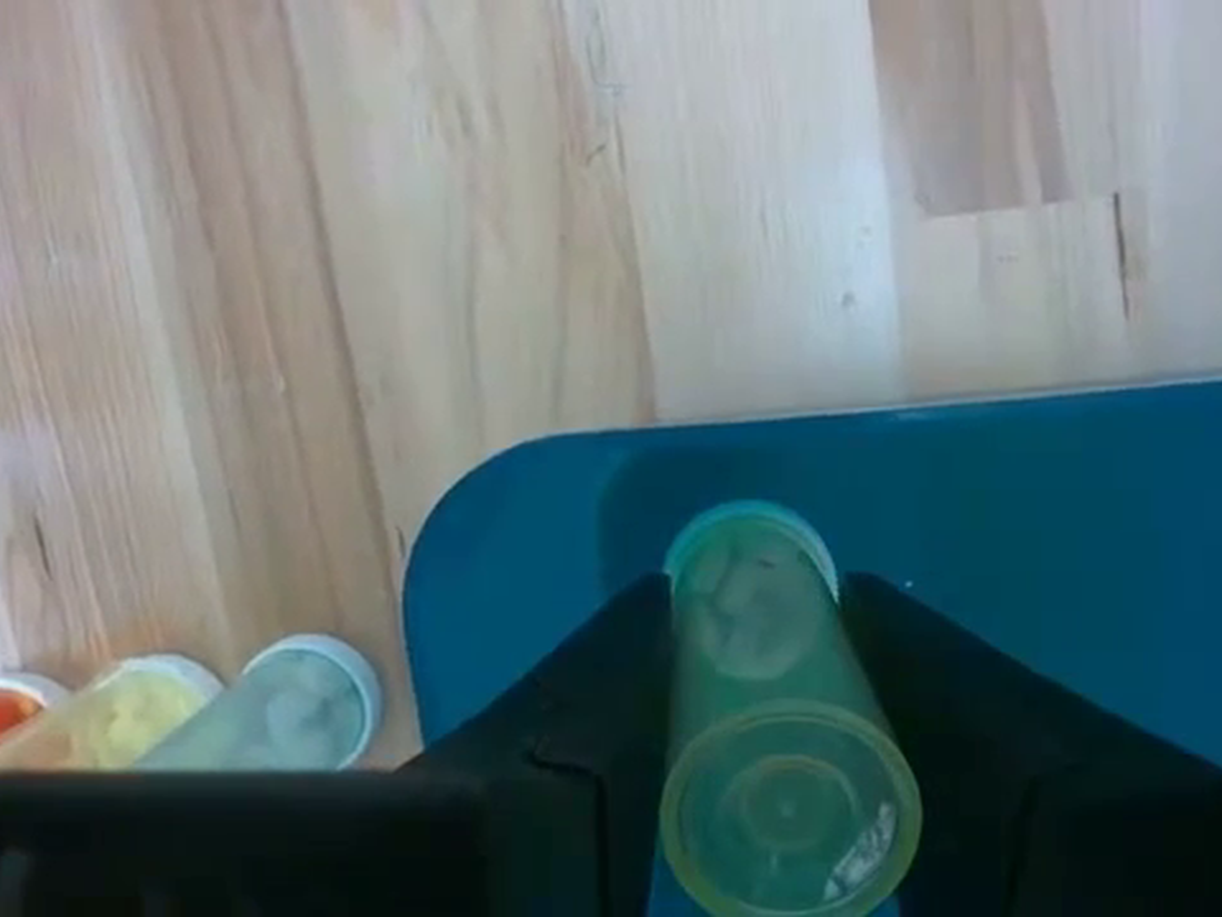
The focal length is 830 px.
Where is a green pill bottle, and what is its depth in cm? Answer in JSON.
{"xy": [770, 701], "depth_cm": 7.5}
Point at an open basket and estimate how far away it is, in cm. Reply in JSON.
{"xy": [1185, 510], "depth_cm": 14.5}
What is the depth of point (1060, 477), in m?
0.14
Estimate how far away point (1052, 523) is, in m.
0.15
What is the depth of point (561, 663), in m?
0.08
